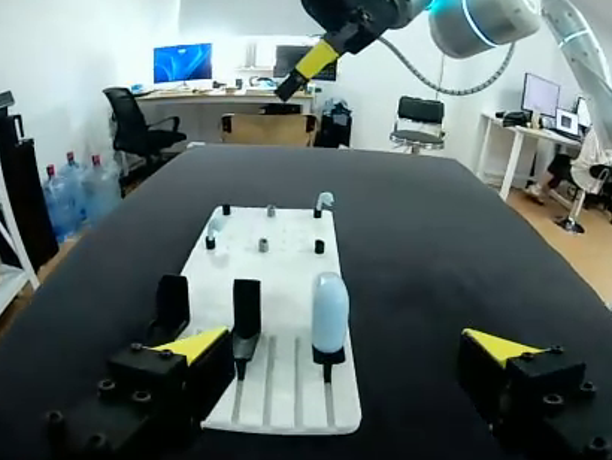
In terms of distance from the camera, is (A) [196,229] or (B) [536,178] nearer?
(A) [196,229]

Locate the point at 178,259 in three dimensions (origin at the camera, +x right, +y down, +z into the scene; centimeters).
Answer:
(-14.1, 3.3, 32.7)

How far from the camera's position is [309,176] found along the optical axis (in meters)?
0.55

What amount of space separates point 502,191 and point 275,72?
7.134ft

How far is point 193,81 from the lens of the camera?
2.56 meters

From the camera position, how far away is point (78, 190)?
1602mm

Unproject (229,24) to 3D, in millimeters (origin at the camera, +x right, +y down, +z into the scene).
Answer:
(-772, -1872, 2406)

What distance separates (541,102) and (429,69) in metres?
1.08

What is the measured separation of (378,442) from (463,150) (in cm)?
295.4

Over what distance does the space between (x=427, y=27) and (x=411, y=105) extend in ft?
3.44

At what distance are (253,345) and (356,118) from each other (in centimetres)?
273.0

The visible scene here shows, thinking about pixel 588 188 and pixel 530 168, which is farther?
pixel 530 168

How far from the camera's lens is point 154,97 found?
2.14 meters

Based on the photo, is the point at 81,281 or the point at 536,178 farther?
the point at 536,178

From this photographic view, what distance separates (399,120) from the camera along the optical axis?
2.05 meters

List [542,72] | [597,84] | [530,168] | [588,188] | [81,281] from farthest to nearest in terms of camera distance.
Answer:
[530,168] → [542,72] → [588,188] → [597,84] → [81,281]

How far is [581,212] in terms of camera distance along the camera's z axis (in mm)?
2295

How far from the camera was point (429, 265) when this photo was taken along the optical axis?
331mm

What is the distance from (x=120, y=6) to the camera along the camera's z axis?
1845 mm

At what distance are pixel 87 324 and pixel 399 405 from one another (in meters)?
0.27

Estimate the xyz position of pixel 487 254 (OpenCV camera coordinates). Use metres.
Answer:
(0.228, 0.033, 0.350)

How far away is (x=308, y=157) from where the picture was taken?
0.66 metres

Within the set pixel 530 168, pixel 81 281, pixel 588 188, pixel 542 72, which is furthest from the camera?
pixel 530 168
